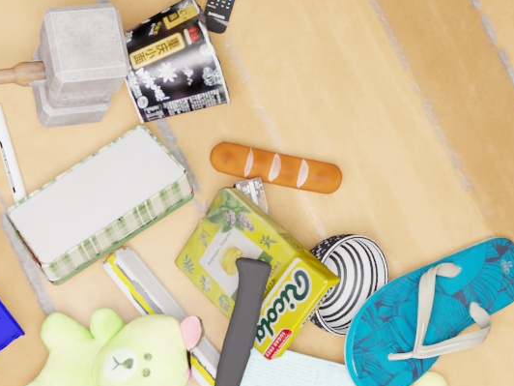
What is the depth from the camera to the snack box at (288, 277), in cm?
102.5
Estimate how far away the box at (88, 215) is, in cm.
104.6
